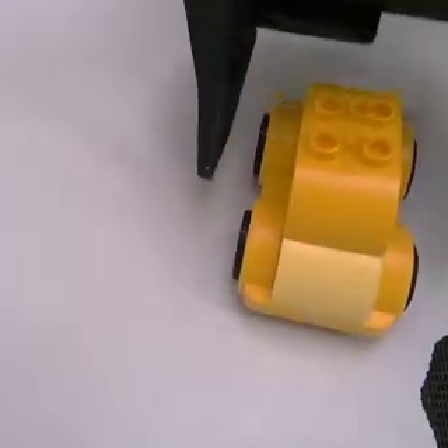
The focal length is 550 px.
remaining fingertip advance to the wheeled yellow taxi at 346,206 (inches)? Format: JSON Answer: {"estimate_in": 3}
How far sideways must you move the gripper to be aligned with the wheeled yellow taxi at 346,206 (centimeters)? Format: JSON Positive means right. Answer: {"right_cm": 6}
